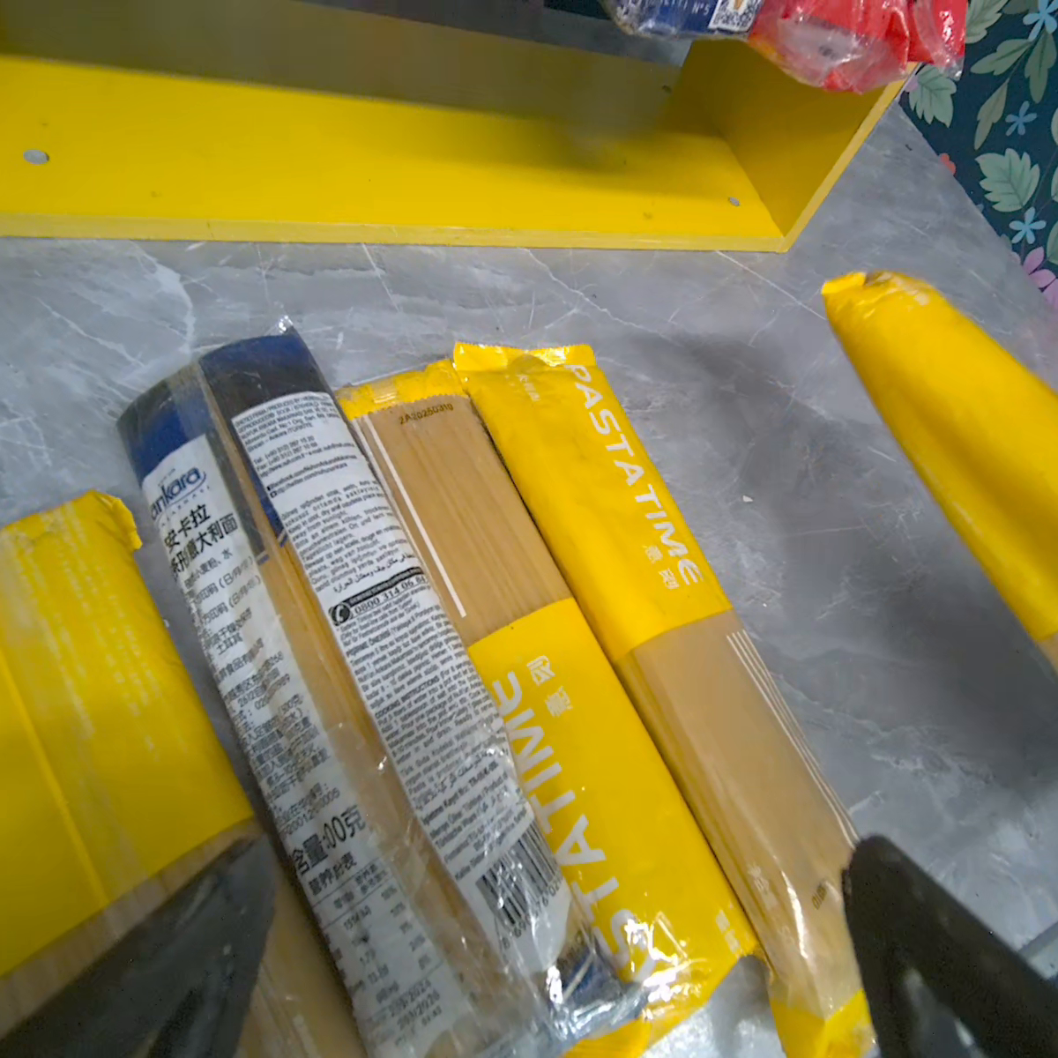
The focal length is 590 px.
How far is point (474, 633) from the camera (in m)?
0.228
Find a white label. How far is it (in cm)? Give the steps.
Location: (402, 648)
Edges: (283, 397), (551, 964)
Span in pixels = √((551 − 283)² + (964 − 397)²) = 627 px
Real span ≈ 20.9 cm
Depth = focal length × real span ÷ span in pixels = 590 × 20.9 ÷ 627 = 19.7 cm
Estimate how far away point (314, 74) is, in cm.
36.9
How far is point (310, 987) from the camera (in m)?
0.174
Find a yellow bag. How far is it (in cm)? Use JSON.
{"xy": [596, 494], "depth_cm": 27.2}
